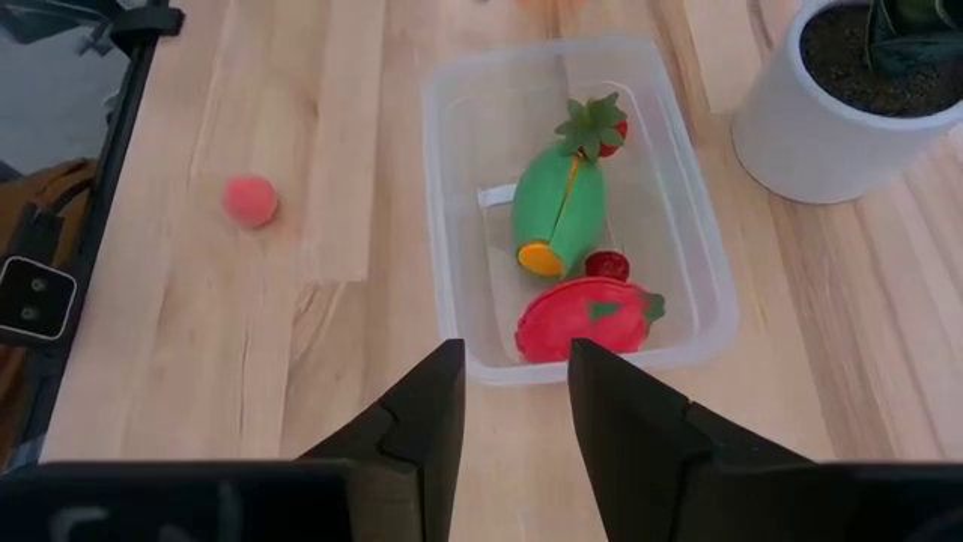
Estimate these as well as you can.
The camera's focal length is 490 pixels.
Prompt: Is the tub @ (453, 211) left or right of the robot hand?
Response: Left

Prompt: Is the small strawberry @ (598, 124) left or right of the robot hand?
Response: Right

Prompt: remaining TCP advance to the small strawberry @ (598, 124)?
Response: 18.2 cm

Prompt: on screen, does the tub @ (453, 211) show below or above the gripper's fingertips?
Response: Above

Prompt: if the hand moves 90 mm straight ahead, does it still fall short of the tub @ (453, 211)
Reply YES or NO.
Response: YES

